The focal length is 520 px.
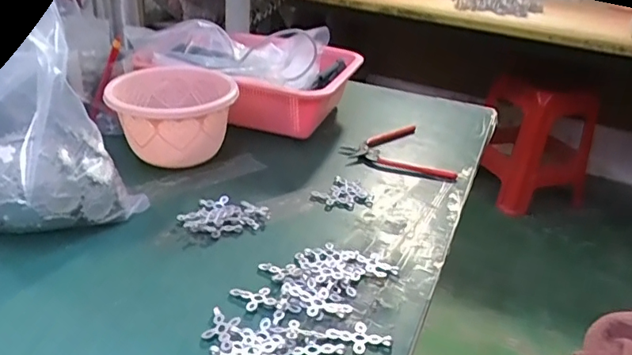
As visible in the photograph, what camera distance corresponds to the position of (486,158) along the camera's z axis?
6.373 feet

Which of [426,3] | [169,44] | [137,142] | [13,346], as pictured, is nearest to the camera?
[13,346]

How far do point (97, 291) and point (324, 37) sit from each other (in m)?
0.458

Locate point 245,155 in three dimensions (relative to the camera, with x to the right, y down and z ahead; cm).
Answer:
(-8.9, -2.7, 64.8)

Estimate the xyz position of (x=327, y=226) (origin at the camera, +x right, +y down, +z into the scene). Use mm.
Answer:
(12, 50, 527)

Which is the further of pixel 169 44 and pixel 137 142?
pixel 169 44

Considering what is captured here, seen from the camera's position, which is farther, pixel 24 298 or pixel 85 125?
pixel 85 125

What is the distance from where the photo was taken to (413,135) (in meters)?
0.731

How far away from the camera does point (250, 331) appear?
0.388m

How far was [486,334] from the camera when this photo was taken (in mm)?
1481

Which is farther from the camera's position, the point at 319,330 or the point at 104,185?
the point at 104,185

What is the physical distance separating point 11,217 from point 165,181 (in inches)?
6.74

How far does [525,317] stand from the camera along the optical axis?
1.583m

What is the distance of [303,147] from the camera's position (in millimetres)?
686

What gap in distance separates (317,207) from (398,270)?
126 mm

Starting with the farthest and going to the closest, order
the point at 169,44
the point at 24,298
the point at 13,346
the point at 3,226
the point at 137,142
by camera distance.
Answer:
1. the point at 169,44
2. the point at 137,142
3. the point at 3,226
4. the point at 24,298
5. the point at 13,346

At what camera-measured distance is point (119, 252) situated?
0.470 meters

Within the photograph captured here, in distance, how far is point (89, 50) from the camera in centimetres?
70.2

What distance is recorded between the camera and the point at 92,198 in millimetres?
475

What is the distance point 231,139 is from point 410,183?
0.761 ft

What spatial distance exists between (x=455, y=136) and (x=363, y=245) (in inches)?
12.06

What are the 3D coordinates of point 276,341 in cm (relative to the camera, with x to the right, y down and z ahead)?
(-2.9, 12.1, 38.3)

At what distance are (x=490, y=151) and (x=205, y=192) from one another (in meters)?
1.589
